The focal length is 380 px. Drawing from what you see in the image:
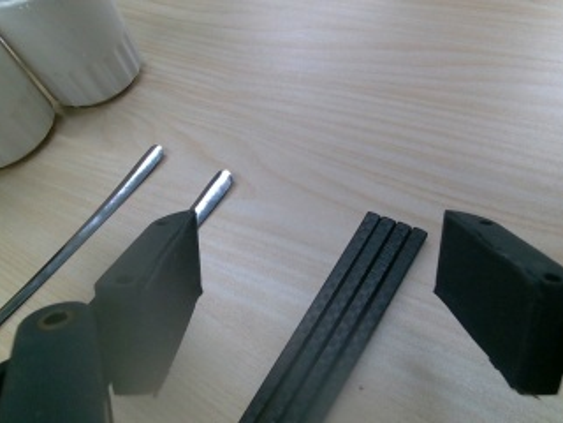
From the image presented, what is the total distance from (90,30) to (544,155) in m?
0.23

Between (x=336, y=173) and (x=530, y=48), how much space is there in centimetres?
13.3

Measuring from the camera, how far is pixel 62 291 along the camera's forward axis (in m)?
0.17

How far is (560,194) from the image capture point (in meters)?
0.15

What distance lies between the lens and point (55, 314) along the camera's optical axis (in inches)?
2.54

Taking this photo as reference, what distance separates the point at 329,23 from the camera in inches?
9.71

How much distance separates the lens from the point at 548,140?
6.70 inches

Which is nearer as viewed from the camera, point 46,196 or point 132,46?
point 46,196

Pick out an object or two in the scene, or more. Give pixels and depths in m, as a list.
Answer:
- chopsticks (336, 325): 0.138 m

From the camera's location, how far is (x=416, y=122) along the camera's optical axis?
0.19 meters

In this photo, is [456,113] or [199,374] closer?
[199,374]

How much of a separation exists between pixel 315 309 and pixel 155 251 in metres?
0.08

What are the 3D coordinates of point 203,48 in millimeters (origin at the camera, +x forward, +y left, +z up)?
(255, 52, 109)

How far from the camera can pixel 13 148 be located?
211 millimetres

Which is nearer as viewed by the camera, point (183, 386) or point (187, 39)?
point (183, 386)

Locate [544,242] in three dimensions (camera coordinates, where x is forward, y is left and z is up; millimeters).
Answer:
(145, -101, -12)

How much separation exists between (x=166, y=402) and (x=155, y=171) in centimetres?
11.1

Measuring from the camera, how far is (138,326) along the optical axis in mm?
67
